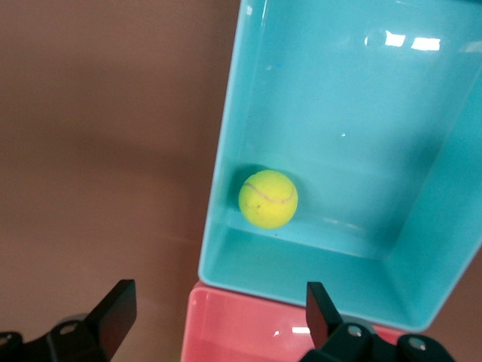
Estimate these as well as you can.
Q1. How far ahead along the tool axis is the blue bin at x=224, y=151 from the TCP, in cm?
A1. 10.1

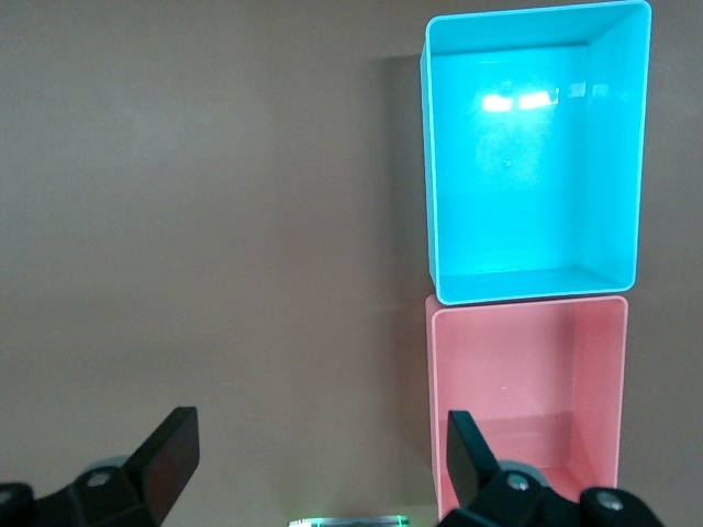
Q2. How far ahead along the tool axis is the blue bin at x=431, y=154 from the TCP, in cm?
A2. 33.3

